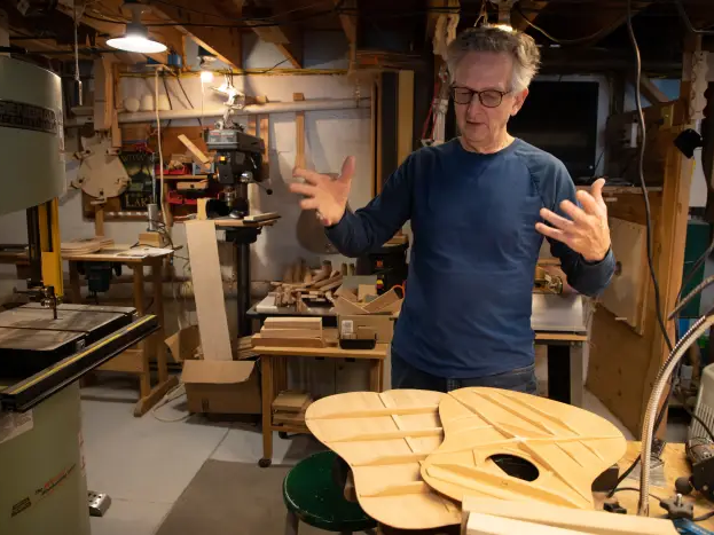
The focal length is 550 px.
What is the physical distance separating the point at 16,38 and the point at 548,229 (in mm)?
3363

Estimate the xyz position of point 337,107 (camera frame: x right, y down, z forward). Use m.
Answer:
(-0.13, -1.05, 3.63)

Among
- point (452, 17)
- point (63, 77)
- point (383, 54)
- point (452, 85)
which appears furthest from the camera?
point (63, 77)

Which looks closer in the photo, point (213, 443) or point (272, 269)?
point (213, 443)

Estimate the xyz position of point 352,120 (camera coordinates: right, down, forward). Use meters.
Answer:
(-0.03, -0.97, 3.67)

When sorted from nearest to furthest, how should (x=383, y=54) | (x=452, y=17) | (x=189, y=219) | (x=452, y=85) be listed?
(x=452, y=85)
(x=452, y=17)
(x=383, y=54)
(x=189, y=219)

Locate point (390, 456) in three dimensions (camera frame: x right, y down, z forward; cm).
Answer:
(6, 33, 96)

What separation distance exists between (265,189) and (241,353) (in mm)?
1203

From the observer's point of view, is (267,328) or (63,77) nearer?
(267,328)

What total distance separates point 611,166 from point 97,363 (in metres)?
3.02

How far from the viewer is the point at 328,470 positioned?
165 cm

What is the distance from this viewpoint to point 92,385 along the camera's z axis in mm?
3766

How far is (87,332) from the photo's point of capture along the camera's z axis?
1.54m

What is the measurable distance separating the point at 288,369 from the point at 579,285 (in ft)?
6.74

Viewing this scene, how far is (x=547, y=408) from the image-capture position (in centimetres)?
112

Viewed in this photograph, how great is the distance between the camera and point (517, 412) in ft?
3.59

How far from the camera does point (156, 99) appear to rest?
3.73 metres

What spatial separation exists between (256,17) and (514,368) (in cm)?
225

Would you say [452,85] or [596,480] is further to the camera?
[452,85]

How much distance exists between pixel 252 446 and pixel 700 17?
3177mm

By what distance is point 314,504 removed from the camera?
1.50m

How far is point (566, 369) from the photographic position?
2558mm

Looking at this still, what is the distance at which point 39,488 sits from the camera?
154cm
